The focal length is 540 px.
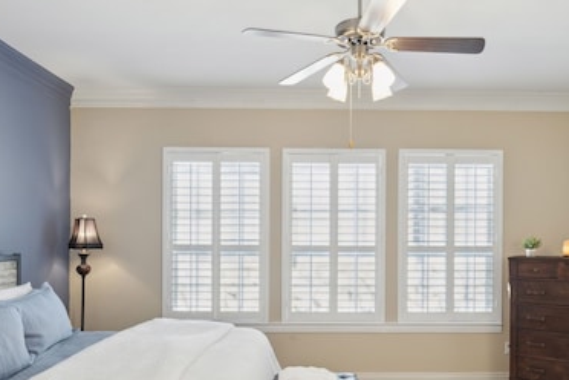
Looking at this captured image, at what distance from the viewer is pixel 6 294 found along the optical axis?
12.4ft

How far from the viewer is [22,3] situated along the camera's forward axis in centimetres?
362

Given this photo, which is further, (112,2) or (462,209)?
(462,209)

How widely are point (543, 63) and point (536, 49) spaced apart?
0.37 m

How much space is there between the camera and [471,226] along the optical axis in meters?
5.19

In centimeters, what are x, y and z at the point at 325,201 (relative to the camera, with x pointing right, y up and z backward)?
(41, -12, -529)

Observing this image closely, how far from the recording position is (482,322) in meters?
5.08

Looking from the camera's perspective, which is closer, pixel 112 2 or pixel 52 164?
pixel 112 2

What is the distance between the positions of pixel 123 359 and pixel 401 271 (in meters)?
3.10

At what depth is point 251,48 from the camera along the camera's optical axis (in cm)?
423

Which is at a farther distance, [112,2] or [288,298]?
[288,298]

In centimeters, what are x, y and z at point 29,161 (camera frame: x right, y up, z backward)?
(-211, 22, -473)

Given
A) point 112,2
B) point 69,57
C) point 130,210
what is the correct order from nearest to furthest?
point 112,2 < point 69,57 < point 130,210

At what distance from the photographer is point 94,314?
534 cm

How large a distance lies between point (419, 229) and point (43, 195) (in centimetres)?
346

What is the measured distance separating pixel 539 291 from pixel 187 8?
12.0ft

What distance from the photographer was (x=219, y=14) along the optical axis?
12.0 ft

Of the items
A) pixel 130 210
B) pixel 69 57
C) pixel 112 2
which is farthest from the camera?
pixel 130 210

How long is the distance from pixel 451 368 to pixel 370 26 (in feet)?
12.3

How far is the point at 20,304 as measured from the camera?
3502 millimetres

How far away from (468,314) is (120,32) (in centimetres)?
391

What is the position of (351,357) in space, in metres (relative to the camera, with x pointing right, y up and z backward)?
(0.66, -1.65, -5.14)

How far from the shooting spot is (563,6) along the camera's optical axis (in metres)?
3.36
